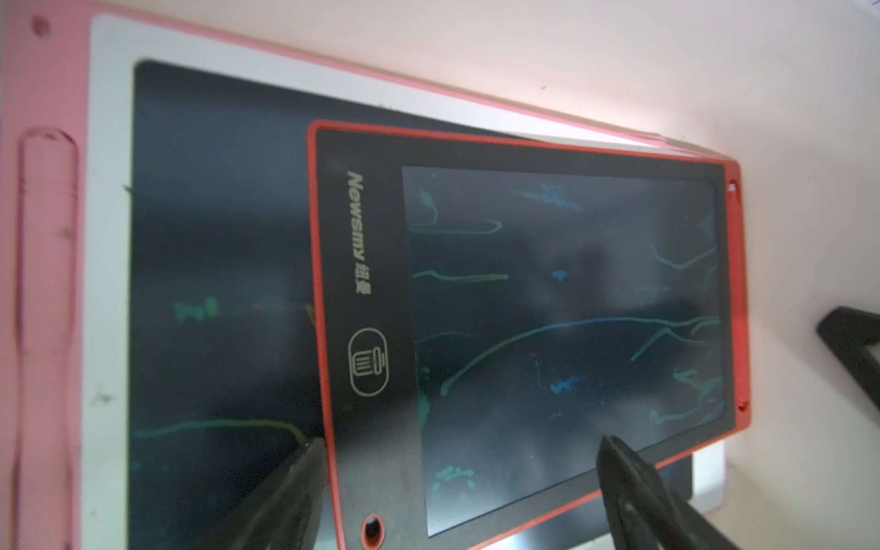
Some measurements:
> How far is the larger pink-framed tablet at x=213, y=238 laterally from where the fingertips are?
Left by 6.9 cm.
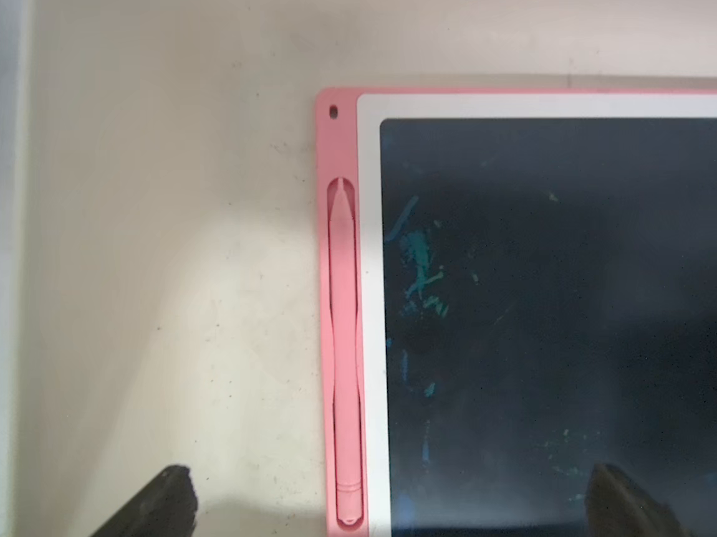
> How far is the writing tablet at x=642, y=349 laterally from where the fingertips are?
Right by 10.3 cm.
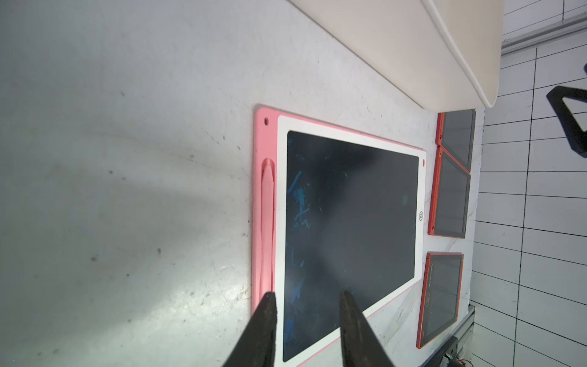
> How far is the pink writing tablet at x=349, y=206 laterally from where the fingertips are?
Right by 4.6 cm.
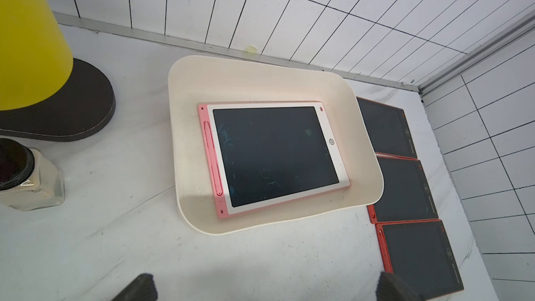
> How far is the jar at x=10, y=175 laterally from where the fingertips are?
Left by 22.1 cm.
